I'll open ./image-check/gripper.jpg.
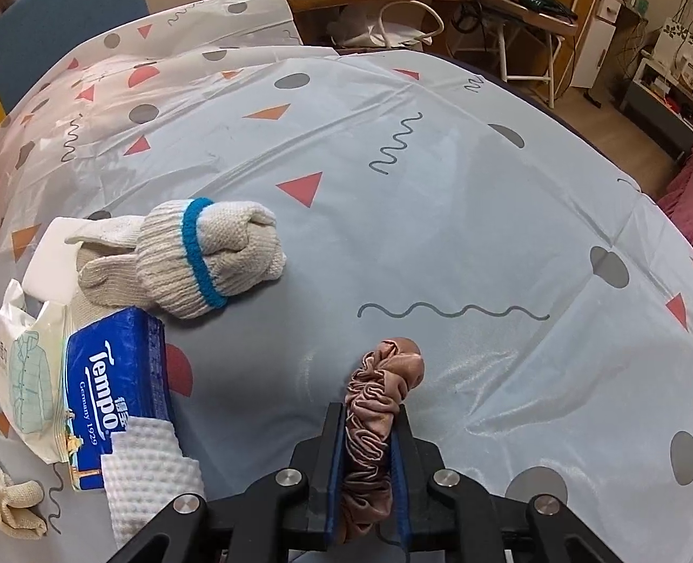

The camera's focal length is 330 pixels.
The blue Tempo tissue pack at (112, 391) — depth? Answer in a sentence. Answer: It's 10.0 cm away.
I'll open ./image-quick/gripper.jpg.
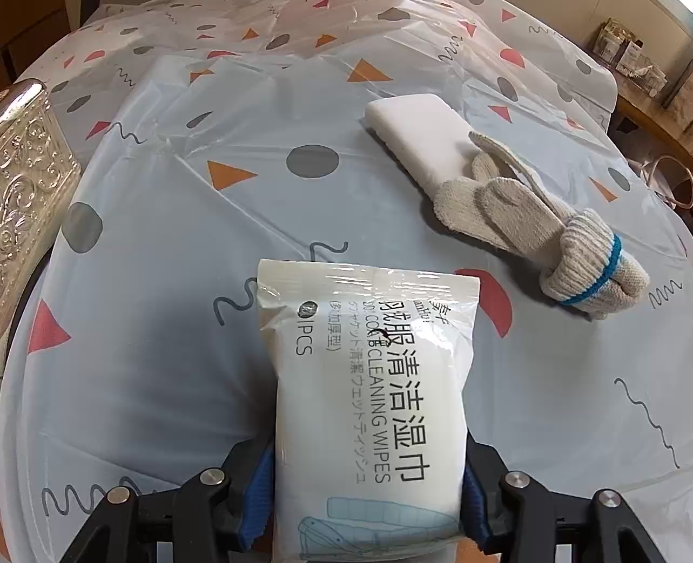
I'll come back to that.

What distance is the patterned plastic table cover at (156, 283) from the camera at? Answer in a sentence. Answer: The depth is 14.0 cm.
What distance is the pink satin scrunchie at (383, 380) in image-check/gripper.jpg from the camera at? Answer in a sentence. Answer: It's roughly 10.9 cm from the lens.
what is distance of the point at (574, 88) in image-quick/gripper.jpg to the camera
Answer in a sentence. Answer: I'd say 38.3 cm.
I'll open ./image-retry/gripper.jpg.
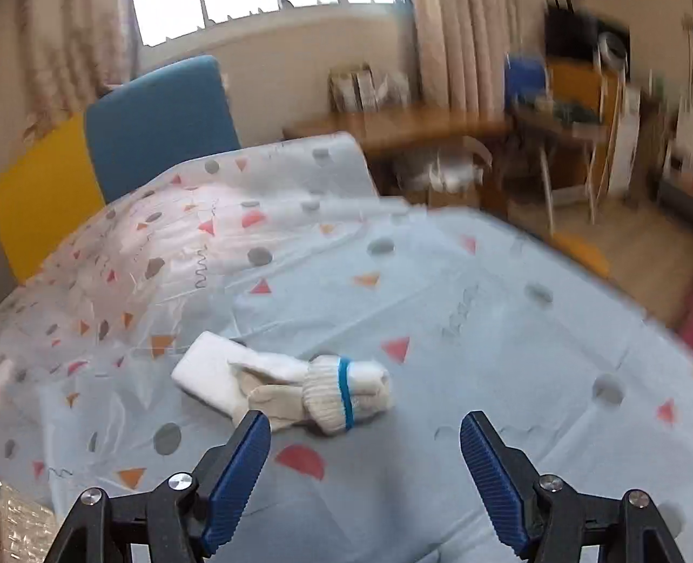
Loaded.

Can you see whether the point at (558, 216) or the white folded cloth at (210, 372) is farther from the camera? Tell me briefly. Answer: the point at (558, 216)
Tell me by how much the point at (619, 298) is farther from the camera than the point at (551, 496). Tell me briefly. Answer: Roughly 19.7 cm.
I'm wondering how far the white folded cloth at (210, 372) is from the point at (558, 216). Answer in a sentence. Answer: The distance is about 157.1 cm.
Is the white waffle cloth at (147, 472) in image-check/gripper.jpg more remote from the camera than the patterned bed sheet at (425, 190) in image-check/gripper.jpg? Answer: no
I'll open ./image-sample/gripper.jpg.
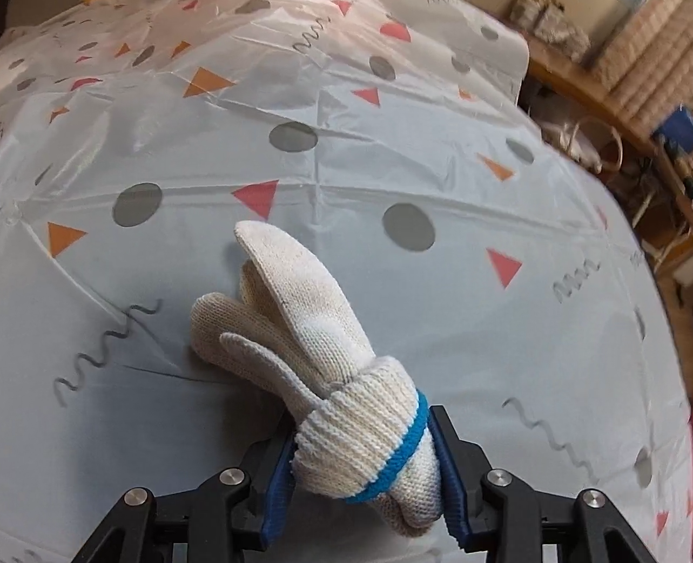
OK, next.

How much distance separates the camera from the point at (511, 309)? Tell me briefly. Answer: Somewhere near 16.8 cm.
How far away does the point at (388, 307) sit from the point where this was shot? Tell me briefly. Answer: About 15.2 cm.
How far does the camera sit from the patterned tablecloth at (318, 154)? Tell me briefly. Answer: Roughly 19.1 cm from the viewpoint.
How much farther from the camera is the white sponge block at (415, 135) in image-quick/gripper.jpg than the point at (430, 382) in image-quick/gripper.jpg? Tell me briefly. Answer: 9.1 cm, approximately.
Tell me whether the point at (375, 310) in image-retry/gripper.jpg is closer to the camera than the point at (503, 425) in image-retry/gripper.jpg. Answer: no
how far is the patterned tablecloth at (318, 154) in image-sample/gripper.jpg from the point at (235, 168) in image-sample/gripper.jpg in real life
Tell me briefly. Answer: 5.0 cm or so.
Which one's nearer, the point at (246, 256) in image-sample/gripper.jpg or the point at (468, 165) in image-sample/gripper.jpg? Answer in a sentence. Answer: The point at (246, 256) in image-sample/gripper.jpg is closer to the camera.
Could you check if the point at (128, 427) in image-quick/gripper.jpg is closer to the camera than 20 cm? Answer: yes
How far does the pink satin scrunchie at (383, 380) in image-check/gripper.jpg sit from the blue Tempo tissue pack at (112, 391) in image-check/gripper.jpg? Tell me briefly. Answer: Best guess: 10.5 cm.
